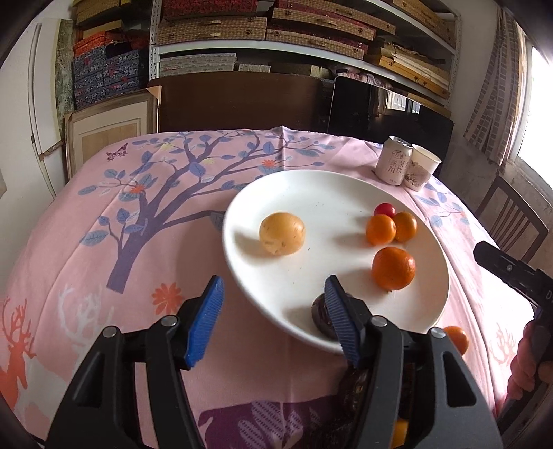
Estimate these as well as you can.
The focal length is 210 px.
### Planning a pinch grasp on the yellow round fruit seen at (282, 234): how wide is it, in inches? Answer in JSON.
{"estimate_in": 1.7}

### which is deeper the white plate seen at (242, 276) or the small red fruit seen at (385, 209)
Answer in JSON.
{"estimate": "small red fruit"}

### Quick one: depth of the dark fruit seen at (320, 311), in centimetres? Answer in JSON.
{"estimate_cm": 14.1}

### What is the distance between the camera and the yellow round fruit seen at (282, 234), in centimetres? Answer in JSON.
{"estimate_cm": 18.8}

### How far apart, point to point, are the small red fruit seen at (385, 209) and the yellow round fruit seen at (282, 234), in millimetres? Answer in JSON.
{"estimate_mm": 157}

